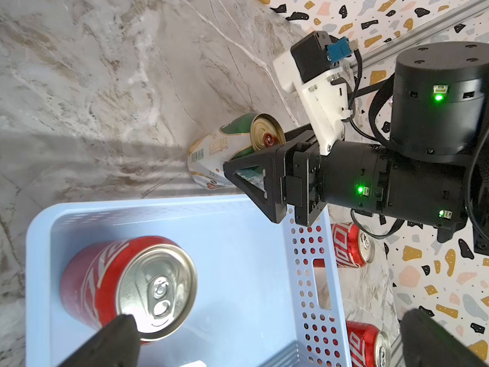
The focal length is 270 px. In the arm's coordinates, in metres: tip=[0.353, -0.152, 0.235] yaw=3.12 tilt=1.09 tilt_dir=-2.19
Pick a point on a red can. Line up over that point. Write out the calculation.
Red can: at (369, 344)
Where the gripper would land: (138, 306)
Error right in the picture ≈ 0.329 m
Error up in the picture ≈ -0.066 m
Picture right, in the arm's axes = (cos(yaw), sin(yaw)) = (cos(3.12), sin(3.12)) = (-1.000, 0.022)
Picture up, in the arm's axes = (-sin(yaw), cos(yaw)) = (-0.022, -1.000)
Move = error right × picture right + error up × picture up = 0.329 × (-1.000, 0.022) + (-0.066) × (-0.022, -1.000) = (-0.328, 0.073) m
Target = tip + move = (0.353, -0.152) + (-0.328, 0.073) = (0.025, -0.079) m
Distance to move = √((-0.328)² + 0.073²) = 0.336 m
Lined up before moving (within 0.02 m)? 0.336 ≥ 0.02, so no
